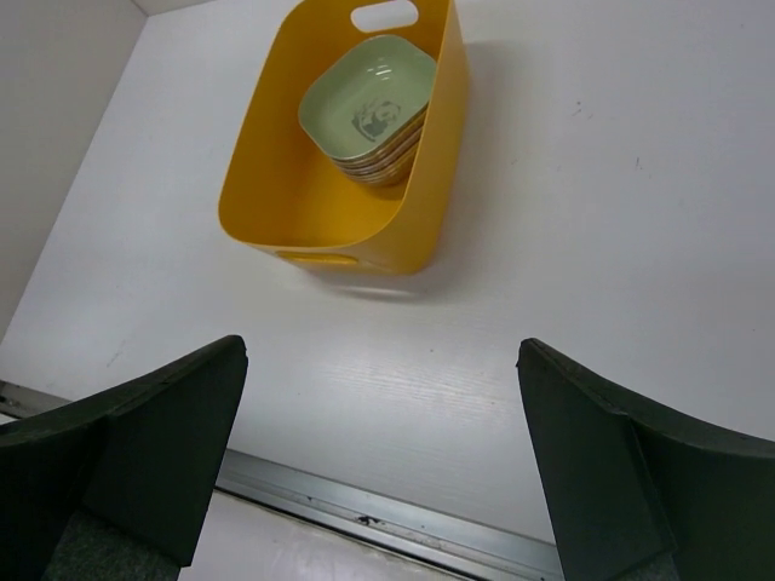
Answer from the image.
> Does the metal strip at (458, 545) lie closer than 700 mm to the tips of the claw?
yes
